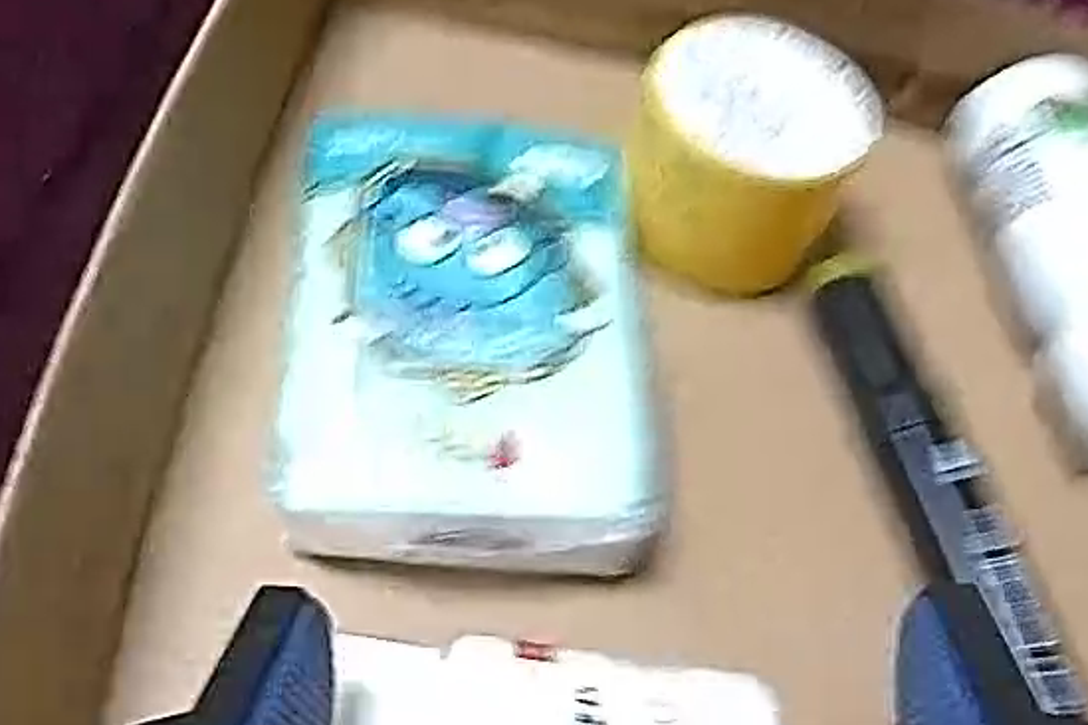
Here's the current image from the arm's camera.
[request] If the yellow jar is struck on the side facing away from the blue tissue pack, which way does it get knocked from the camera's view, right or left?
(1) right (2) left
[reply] (2) left
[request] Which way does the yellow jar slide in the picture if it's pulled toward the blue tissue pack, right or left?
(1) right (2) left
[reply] (2) left
